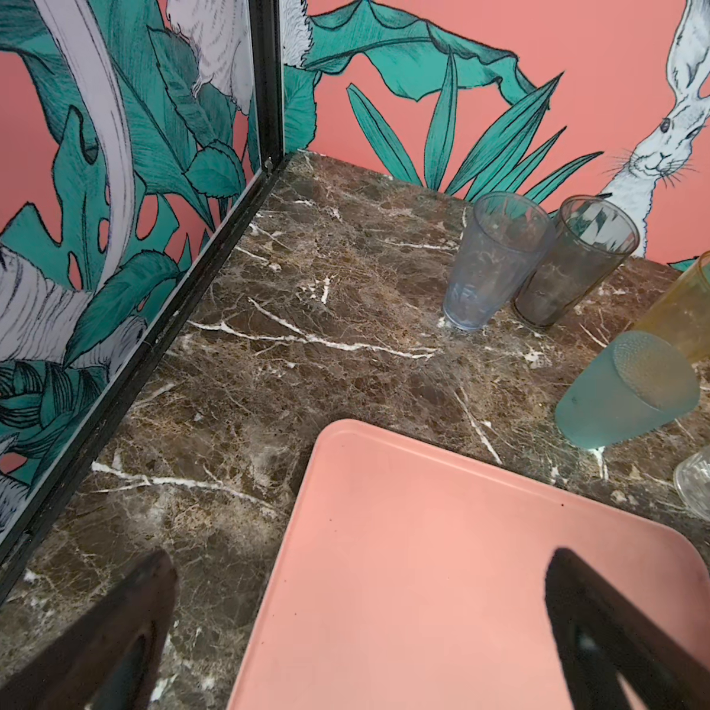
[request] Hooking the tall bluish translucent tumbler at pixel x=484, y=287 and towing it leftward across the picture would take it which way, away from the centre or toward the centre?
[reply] toward the centre
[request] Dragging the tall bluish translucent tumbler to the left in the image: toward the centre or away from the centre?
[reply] toward the centre
